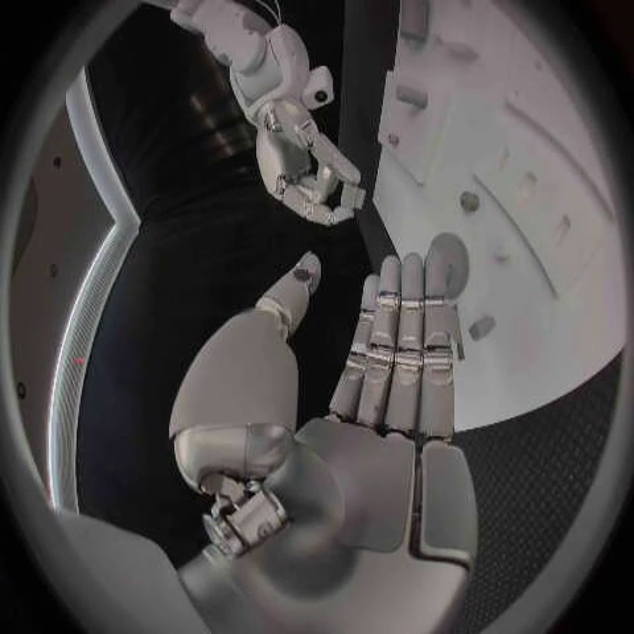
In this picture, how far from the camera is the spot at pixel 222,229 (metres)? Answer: About 0.987 metres from the camera.
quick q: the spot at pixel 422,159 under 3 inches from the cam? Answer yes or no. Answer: no
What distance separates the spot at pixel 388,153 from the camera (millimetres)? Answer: It's about 252 millimetres away.
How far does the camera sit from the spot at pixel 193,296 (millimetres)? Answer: The camera is 768 millimetres from the spot at pixel 193,296.
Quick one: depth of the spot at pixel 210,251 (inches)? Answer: It's about 35.6 inches away.
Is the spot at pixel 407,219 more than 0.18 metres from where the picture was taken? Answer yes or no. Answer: yes
